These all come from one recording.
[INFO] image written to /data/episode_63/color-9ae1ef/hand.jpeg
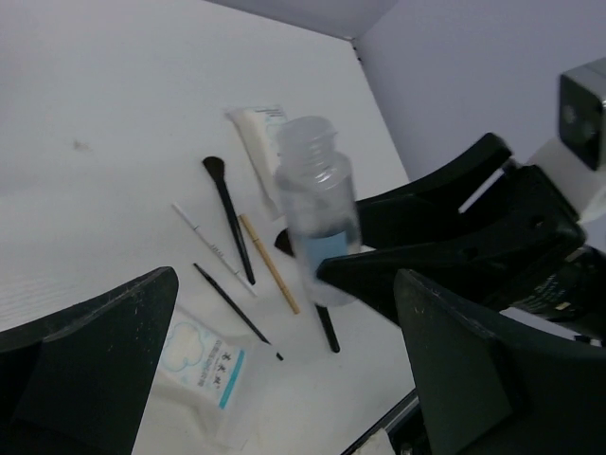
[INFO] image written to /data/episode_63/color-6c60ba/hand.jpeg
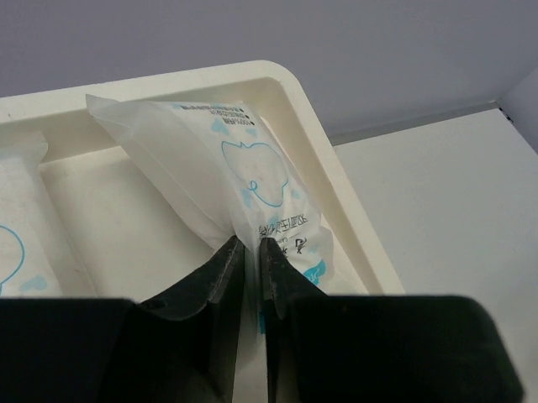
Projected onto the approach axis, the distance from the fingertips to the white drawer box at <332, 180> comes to 6.2 centimeters.
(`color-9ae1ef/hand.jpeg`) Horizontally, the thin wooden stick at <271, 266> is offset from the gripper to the left.
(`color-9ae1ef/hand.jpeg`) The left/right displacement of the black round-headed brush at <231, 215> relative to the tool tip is 8.3 centimeters left.
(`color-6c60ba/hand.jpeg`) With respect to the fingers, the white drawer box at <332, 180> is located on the right.
